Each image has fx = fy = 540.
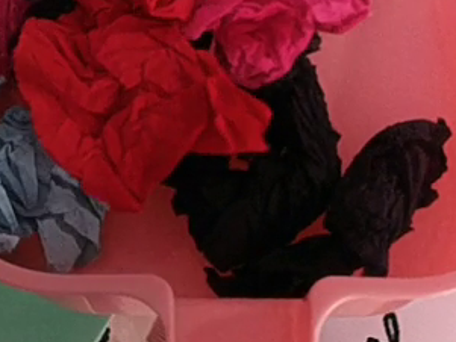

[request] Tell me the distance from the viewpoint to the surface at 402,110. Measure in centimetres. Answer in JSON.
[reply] {"estimate_cm": 14.4}
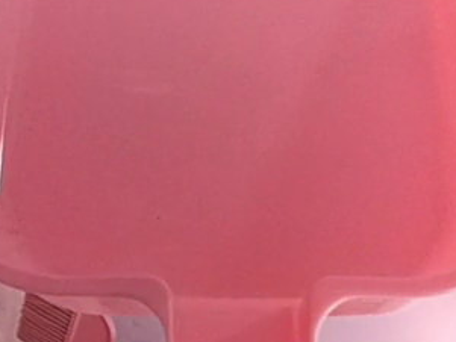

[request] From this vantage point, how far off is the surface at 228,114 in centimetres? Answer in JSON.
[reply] {"estimate_cm": 14.2}
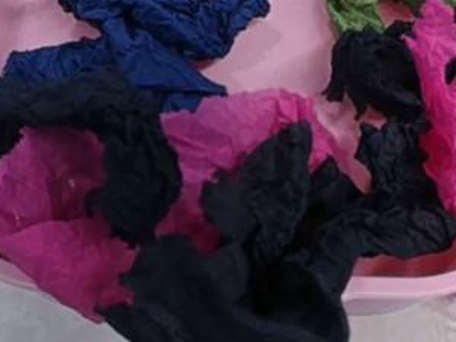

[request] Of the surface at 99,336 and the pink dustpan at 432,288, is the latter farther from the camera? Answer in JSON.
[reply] {"estimate": false}
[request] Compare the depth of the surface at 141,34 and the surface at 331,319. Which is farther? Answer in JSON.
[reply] {"estimate": "surface at 141,34"}
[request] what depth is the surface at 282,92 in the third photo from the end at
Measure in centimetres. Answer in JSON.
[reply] {"estimate_cm": 11.1}
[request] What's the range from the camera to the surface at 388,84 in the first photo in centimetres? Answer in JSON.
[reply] {"estimate_cm": 14.7}
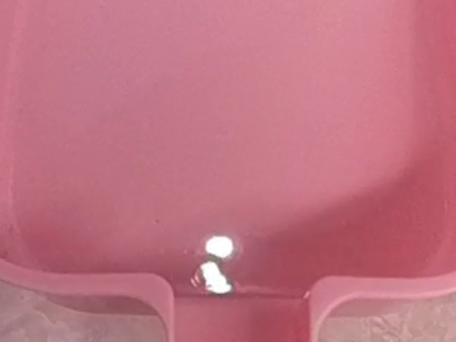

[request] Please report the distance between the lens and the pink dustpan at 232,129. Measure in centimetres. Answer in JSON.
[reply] {"estimate_cm": 14.4}
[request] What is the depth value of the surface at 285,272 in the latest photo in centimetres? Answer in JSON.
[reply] {"estimate_cm": 13.2}
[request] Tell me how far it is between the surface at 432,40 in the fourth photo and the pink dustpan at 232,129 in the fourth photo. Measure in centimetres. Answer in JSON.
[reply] {"estimate_cm": 6.8}
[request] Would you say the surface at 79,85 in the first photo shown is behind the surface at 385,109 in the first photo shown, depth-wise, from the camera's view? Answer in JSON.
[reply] {"estimate": false}
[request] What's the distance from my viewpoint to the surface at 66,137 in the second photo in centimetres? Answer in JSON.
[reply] {"estimate_cm": 13.7}
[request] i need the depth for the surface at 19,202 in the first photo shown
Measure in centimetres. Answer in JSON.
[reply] {"estimate_cm": 10.7}
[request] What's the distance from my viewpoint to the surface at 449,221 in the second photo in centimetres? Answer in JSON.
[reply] {"estimate_cm": 13.0}
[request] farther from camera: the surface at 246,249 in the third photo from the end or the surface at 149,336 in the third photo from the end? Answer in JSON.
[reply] {"estimate": "surface at 149,336 in the third photo from the end"}
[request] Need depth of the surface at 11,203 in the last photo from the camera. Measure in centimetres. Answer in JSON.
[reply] {"estimate_cm": 13.2}
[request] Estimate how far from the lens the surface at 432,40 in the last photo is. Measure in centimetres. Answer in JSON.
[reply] {"estimate_cm": 15.3}
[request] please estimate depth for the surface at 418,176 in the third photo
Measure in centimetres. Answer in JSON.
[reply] {"estimate_cm": 11.8}
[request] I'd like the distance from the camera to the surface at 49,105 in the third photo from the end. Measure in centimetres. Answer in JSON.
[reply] {"estimate_cm": 14.0}
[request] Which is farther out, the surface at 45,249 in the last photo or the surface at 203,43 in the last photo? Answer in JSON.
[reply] {"estimate": "surface at 203,43 in the last photo"}
